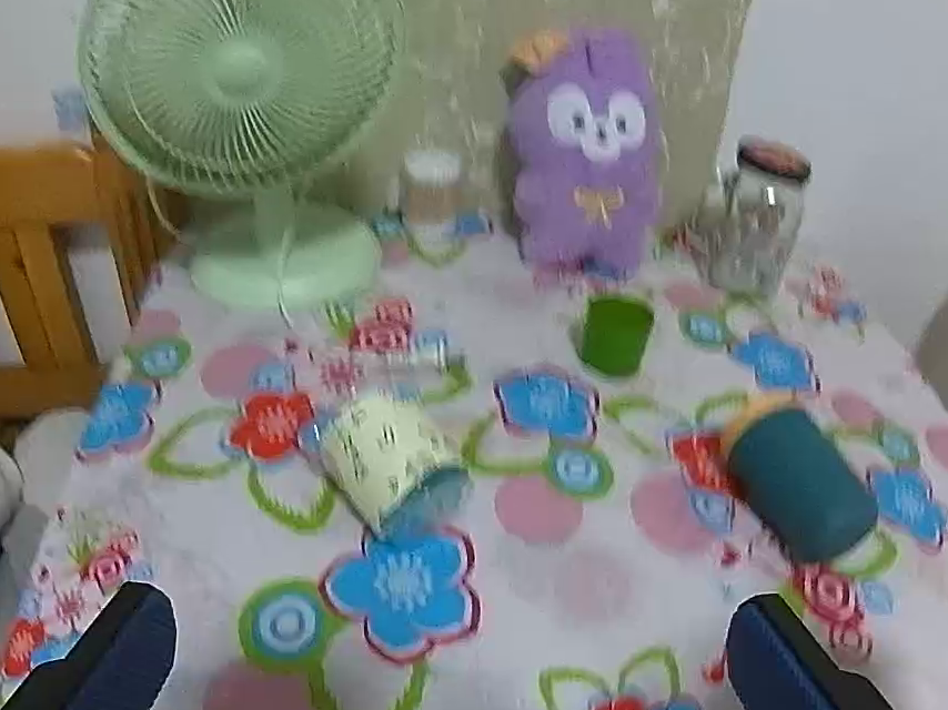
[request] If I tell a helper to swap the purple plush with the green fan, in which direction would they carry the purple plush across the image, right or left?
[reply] left
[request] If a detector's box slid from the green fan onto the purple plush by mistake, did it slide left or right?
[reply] right
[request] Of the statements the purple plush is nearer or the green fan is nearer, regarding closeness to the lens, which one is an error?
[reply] the purple plush is nearer
